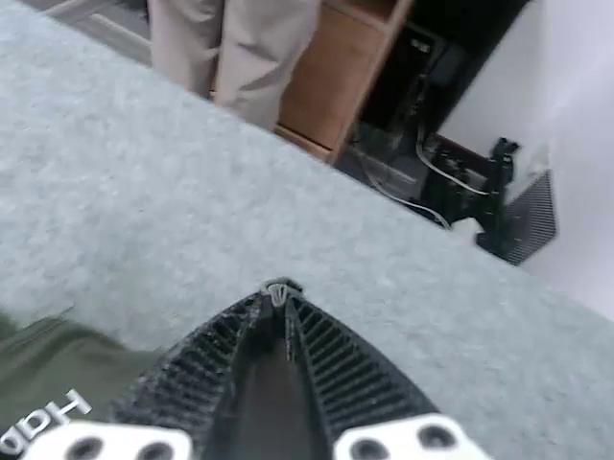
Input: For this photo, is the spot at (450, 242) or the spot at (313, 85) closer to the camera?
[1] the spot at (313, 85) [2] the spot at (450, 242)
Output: [2] the spot at (450, 242)
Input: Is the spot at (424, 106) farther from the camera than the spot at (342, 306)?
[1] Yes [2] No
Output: [1] Yes
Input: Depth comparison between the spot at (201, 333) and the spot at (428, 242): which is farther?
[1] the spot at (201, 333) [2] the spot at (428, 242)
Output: [2] the spot at (428, 242)
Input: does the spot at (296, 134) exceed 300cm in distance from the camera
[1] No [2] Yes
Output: [1] No
